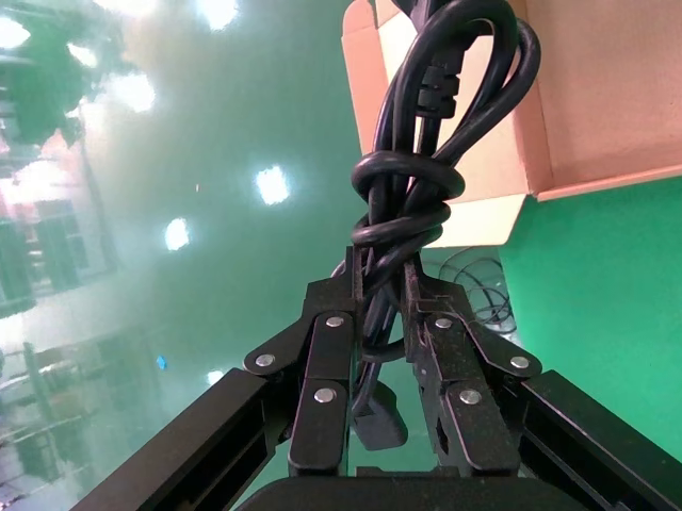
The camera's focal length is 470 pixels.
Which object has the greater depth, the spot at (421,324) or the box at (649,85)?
the box at (649,85)
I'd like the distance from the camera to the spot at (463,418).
around 8.9 centimeters
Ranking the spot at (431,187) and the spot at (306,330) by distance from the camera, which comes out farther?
the spot at (431,187)
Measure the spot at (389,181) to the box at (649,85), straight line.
around 37.6 centimeters
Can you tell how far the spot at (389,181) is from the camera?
around 14.7 centimeters
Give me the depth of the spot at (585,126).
around 43.2 centimeters
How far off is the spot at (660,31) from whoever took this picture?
around 38.3 centimeters
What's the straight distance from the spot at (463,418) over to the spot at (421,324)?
around 4.2 centimeters
